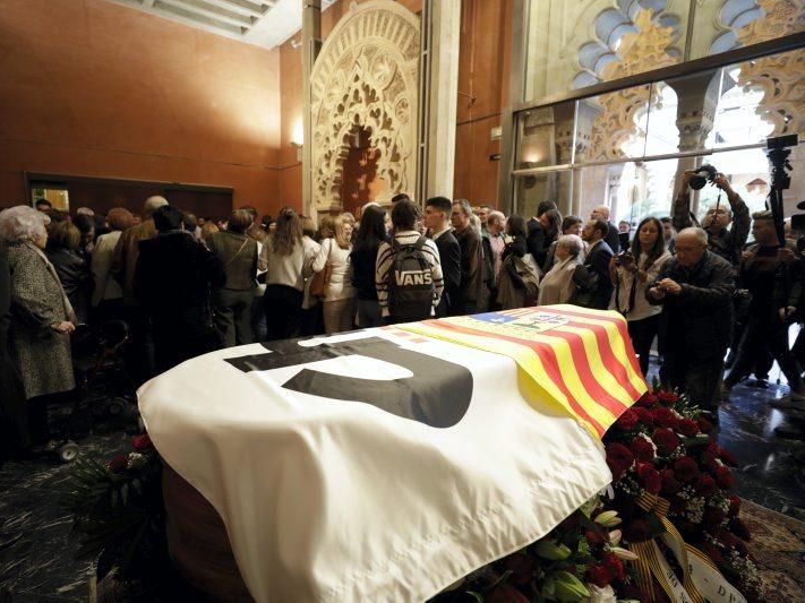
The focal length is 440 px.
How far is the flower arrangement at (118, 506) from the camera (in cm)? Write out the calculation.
Edge pixels: (138, 434), (148, 580)
Actual span ~ 36.6 cm
Apparent span = sqrt((148 - 138)**2 + (580 - 434)**2) = 146 px
Depth = focal length * actual span / apparent span = 440 * 36.6 / 146 = 110.3 cm
